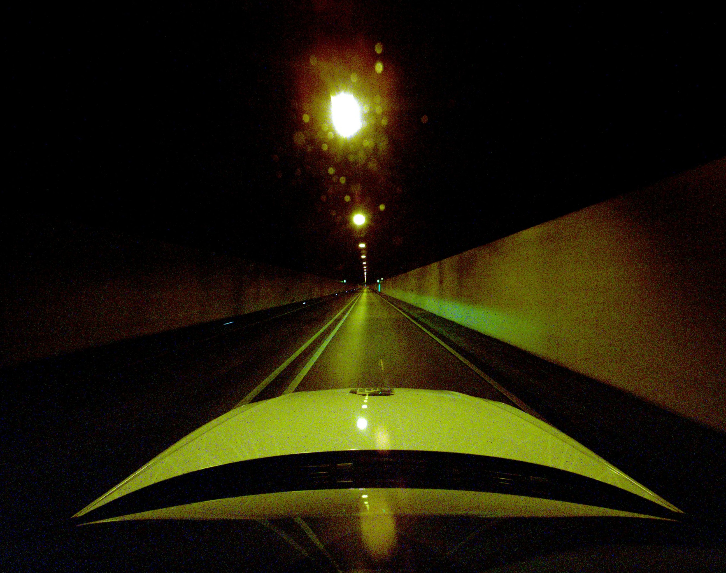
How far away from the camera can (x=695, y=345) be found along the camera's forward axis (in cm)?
279

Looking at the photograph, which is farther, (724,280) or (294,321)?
(294,321)

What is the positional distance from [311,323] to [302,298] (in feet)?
47.4

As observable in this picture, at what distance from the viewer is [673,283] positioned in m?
3.01

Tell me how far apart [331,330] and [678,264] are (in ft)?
27.1

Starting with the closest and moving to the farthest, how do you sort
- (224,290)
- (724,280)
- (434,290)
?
(724,280), (224,290), (434,290)

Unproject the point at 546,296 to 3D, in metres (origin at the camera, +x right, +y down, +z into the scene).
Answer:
(3.39, 0.21, 5.16)

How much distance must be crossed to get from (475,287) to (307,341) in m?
5.43

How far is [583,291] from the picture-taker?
4261 millimetres

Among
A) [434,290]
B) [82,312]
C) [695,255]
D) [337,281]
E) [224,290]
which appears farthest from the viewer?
[337,281]

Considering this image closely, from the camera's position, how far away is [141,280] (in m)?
7.36

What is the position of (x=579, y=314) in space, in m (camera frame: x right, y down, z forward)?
(3.38, 0.47, 4.34)

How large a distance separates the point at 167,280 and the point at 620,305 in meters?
10.6

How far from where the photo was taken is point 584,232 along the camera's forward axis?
4279mm

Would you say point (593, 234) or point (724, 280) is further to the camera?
point (593, 234)

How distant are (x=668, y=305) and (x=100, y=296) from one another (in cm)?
1002

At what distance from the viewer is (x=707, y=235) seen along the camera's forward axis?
272 cm

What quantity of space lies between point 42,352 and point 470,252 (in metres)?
10.6

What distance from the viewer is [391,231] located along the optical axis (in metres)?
16.9

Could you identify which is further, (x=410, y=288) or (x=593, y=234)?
(x=410, y=288)

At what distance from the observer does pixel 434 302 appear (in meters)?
13.9

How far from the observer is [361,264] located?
140ft

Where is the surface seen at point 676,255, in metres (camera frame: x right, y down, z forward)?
(3.39, -0.32, 2.98)
